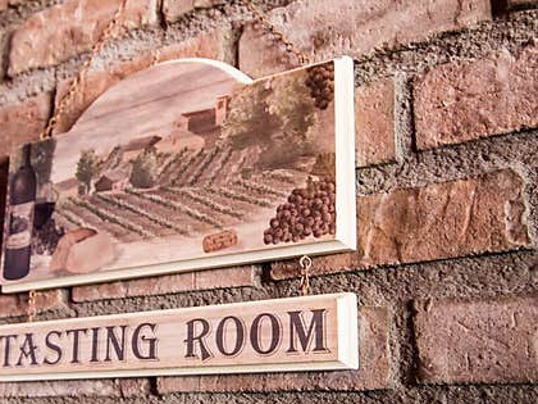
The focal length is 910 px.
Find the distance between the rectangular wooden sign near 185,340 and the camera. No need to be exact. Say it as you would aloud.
sixty-one centimetres
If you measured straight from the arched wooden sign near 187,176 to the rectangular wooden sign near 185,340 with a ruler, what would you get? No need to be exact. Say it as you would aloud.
twelve centimetres
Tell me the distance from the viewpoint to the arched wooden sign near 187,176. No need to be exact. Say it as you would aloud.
sixty-four centimetres
